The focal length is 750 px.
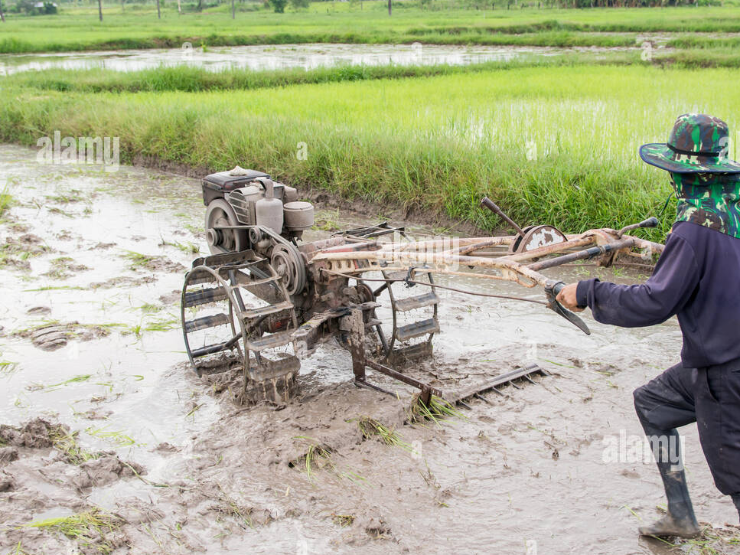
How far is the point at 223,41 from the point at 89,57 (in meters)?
5.32

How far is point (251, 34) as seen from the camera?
29.8m

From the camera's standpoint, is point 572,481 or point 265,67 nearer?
point 572,481

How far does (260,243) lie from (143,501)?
1.51 m

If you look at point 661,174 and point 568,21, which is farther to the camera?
point 568,21

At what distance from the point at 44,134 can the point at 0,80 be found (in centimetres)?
509

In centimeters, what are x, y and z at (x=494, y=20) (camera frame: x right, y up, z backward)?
(554, 1139, -3305)

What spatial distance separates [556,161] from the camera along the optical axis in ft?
22.7

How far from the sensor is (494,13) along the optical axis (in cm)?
4108

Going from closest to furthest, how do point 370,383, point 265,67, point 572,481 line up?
point 572,481 < point 370,383 < point 265,67

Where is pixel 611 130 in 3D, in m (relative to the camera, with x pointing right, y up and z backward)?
(2.67, 1.63, -8.18)

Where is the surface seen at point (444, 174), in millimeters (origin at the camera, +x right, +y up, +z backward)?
(736, 1022, -7388)

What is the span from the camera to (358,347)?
425cm

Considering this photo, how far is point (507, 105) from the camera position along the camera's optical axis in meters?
10.7

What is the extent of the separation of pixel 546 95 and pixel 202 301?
8.87 meters

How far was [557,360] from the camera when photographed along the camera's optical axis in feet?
15.0

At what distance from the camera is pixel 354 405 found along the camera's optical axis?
4.16 metres

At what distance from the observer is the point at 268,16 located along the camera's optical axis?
4740 cm

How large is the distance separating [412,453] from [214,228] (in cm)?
185

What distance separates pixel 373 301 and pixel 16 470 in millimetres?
1997

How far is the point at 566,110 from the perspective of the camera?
9.95 metres

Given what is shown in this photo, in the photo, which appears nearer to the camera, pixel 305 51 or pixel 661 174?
pixel 661 174

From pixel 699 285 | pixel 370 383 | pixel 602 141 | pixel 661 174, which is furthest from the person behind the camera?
pixel 602 141
